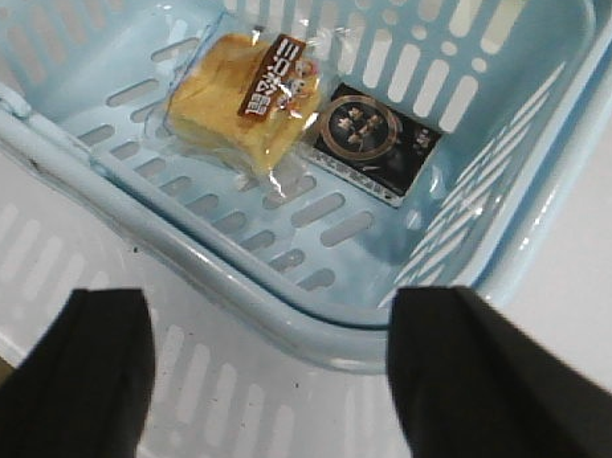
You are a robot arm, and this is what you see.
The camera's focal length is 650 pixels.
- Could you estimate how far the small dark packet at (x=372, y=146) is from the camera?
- 0.407 metres
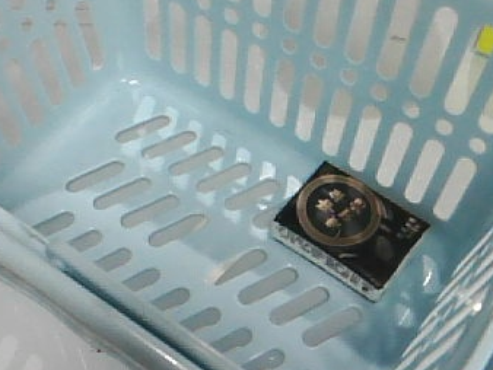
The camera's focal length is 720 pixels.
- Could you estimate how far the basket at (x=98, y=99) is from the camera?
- 0.473 metres
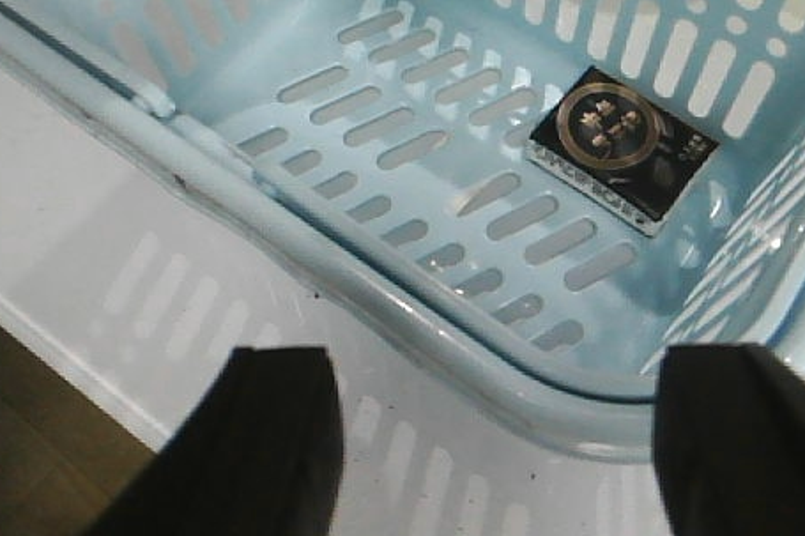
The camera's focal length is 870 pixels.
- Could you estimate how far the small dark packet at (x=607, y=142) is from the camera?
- 0.409 metres
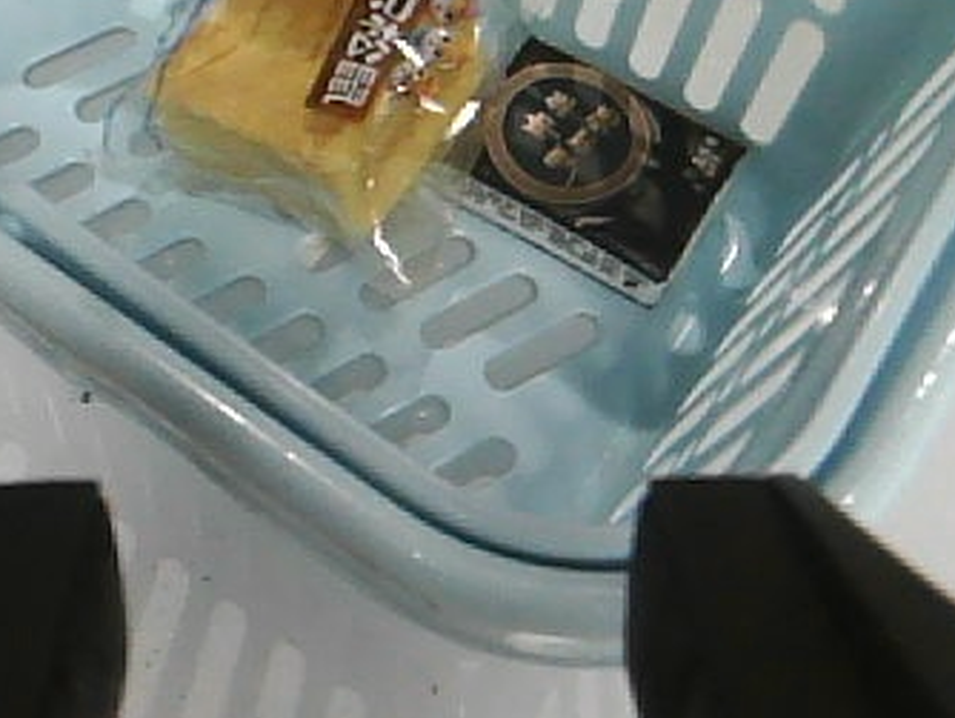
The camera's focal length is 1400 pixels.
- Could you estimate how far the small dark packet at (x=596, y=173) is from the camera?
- 0.407 metres
